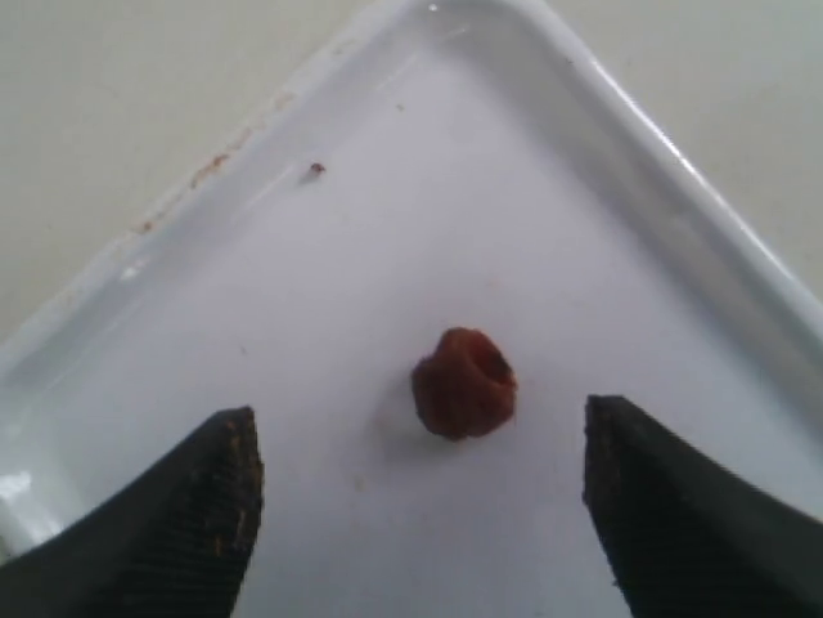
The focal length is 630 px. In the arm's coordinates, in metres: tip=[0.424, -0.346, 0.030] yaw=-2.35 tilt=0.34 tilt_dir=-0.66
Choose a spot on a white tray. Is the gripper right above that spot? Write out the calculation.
White tray: at (498, 193)
Spot straight below the gripper: (422, 411)
Offset right in the image ≈ 0.019 m
Offset up in the image ≈ 0.054 m
Image right, in the arm's axes = (cos(yaw), sin(yaw)) = (cos(-2.35), sin(-2.35)) = (-0.703, -0.711)
Image up, in the arm's axes = (-sin(yaw), cos(yaw)) = (0.711, -0.703)
Move = offset right × image right + offset up × image up = 0.019 × (-0.703, -0.711) + 0.054 × (0.711, -0.703) = (0.025, -0.051) m
Target = tip + move = (0.424, -0.346) + (0.025, -0.051) = (0.449, -0.397) m
Length of the move = √(0.025² + (-0.051)²) = 0.057 m
Lined up (within 0.02 m)? 0.057 ≥ 0.02, so no
